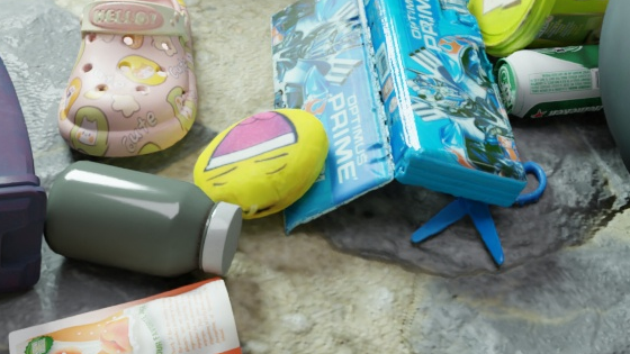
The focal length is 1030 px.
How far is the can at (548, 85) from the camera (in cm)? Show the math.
Edge pixels: (498, 85), (598, 77)
Physical span ~ 7.9 cm
Apparent span = sqrt((598 - 498)**2 + (85 - 77)**2) = 100 px
Depth = focal length * physical span / apparent span = 1030 * 7.9 / 100 = 81.4 cm
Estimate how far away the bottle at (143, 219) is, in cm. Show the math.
Edge pixels: (46, 203), (237, 243)
Physical span ~ 11.9 cm
Apparent span = sqrt((237 - 46)**2 + (243 - 203)**2) = 195 px
Depth = focal length * physical span / apparent span = 1030 * 11.9 / 195 = 62.9 cm
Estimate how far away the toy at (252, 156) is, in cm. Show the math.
Edge pixels: (195, 163), (324, 163)
Physical span ~ 8.7 cm
Apparent span = 324 - 195 = 129 px
Depth = focal length * physical span / apparent span = 1030 * 8.7 / 129 = 69.5 cm
